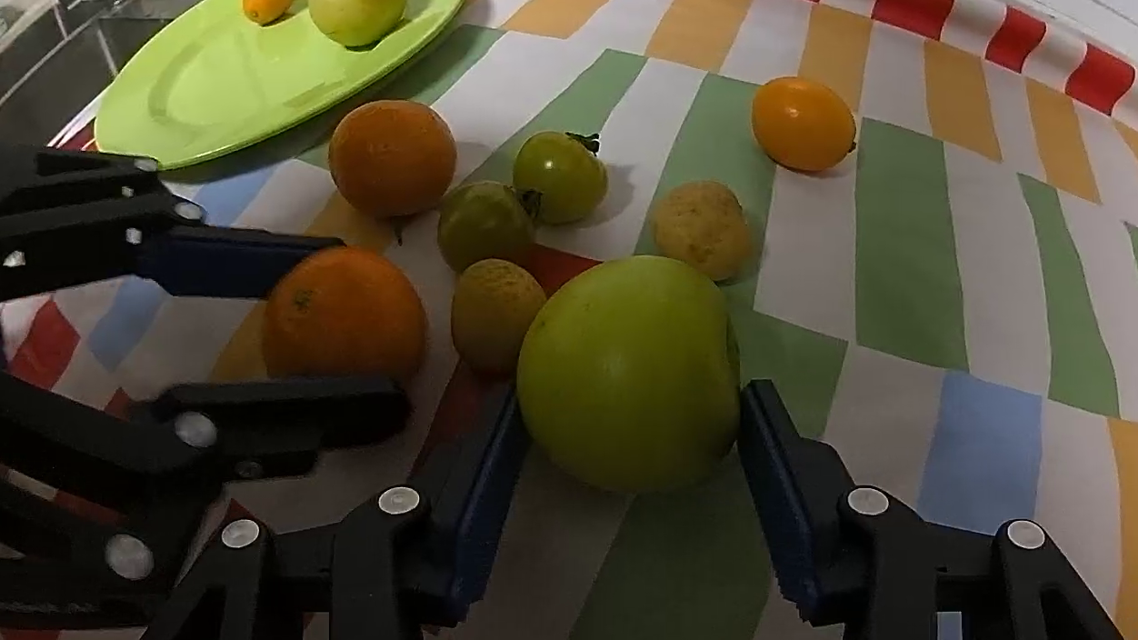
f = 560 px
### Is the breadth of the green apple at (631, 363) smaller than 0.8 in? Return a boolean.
false

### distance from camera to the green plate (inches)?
about 8.9 in

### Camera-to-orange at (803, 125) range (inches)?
about 7.1 in

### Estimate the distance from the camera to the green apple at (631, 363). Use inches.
about 3.7 in

